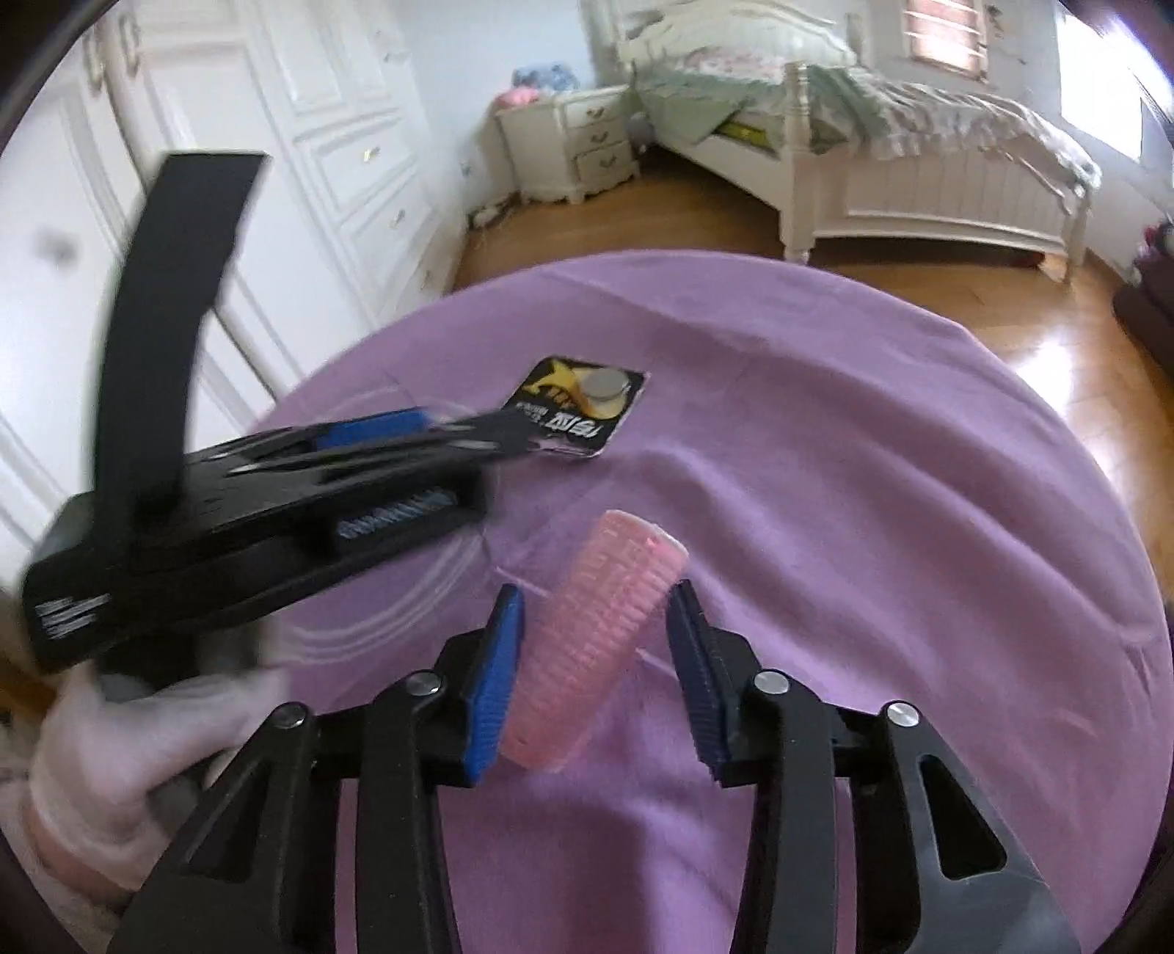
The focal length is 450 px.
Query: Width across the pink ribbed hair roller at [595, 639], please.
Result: 3.0 cm.
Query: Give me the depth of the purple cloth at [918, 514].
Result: 13.4 cm.
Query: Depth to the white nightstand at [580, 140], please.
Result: 176.8 cm.
